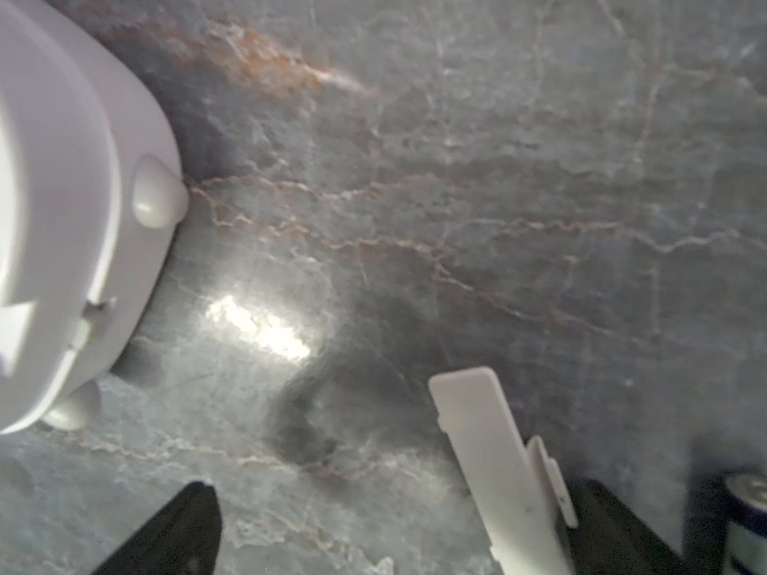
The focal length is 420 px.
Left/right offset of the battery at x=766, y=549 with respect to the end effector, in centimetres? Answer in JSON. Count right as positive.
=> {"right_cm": 7.0}
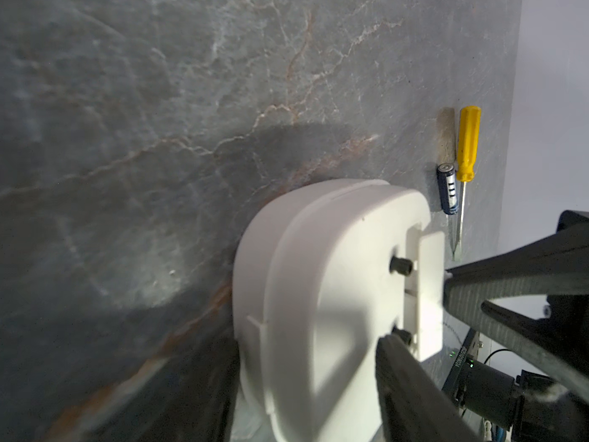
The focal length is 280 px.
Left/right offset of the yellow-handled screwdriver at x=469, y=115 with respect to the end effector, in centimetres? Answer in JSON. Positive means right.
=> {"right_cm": 15.1}
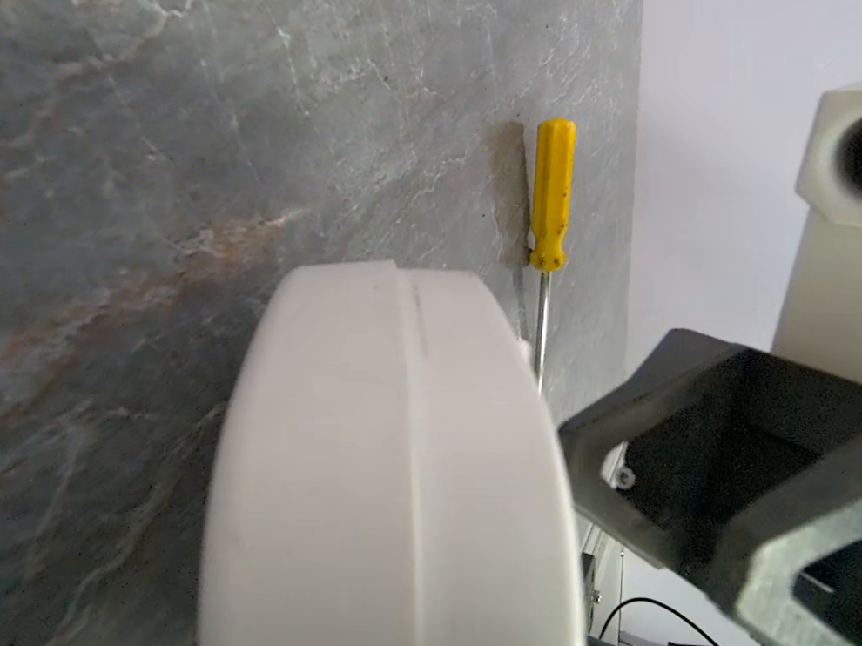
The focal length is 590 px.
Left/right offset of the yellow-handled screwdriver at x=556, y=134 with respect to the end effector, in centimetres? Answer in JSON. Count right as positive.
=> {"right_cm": 8.2}
